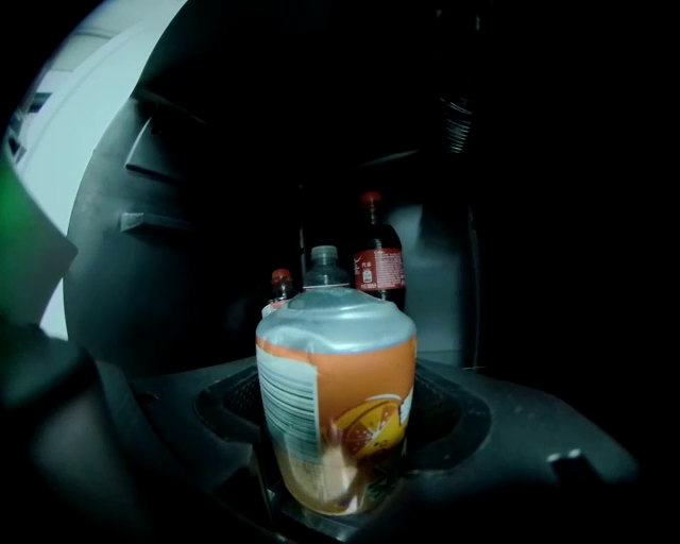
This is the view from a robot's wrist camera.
- The orange drink can seen at (335, 404) vs the surface at (375, 261): is the first one farther from the camera? Answer yes or no.
- no
- distance from camera to the tall cola bottle seen at (378, 265)?
- 176 mm
- For this image, determine the depth of the small red-capped bottle seen at (279, 284).
- 215 mm
- Between the orange drink can seen at (335, 404) and the surface at (299, 392), what's the distance?
- 12 mm
- If I drew a straight line from the tall cola bottle seen at (378, 265) to the small red-capped bottle seen at (279, 284), how long would it be?
- 135 mm
- What is the depth value of the surface at (299, 392)?
- 43 mm
